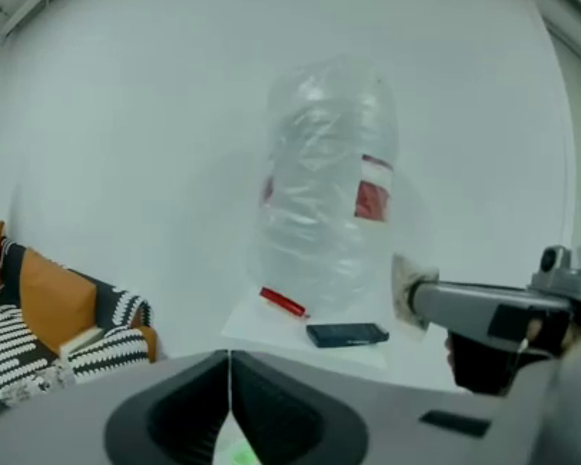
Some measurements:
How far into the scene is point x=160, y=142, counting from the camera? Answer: 63.4 centimeters
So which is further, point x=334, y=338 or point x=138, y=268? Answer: point x=138, y=268
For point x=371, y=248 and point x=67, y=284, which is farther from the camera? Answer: point x=67, y=284
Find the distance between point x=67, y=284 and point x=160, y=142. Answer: 65.2 centimeters
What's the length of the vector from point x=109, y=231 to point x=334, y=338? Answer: 86.5 centimeters
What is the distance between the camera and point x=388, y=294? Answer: 63.1 centimeters
